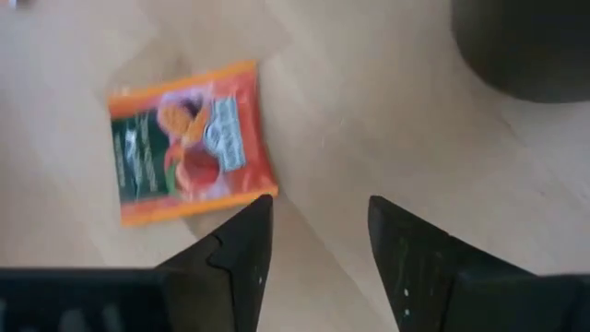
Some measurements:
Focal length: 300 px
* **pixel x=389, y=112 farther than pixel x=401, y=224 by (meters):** 0.053
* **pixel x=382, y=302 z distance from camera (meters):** 0.130
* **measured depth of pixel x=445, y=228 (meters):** 0.128
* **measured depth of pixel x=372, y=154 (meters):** 0.134
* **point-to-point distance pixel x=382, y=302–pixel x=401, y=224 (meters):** 0.066
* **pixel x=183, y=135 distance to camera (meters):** 0.142
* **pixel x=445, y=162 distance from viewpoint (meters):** 0.130
